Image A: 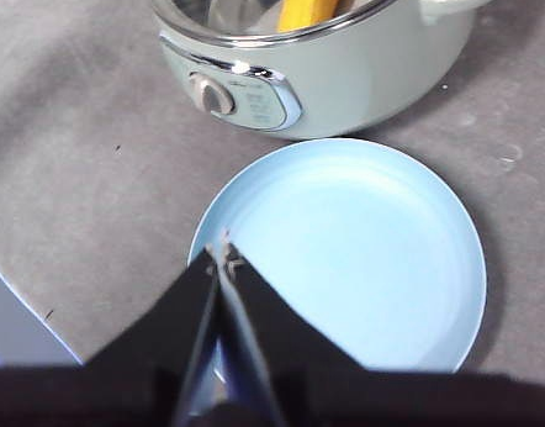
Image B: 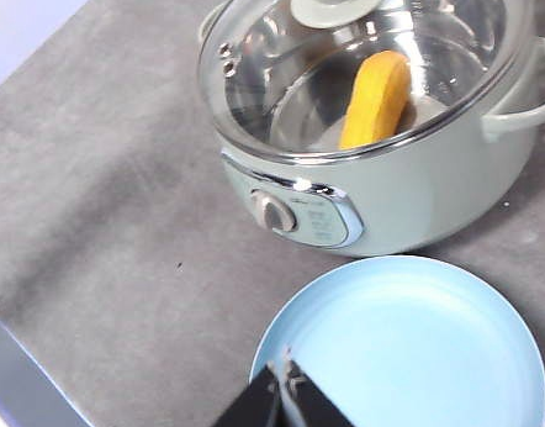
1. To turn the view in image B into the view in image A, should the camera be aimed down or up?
Down
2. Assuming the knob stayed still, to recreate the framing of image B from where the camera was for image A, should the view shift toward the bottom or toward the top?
Toward the top
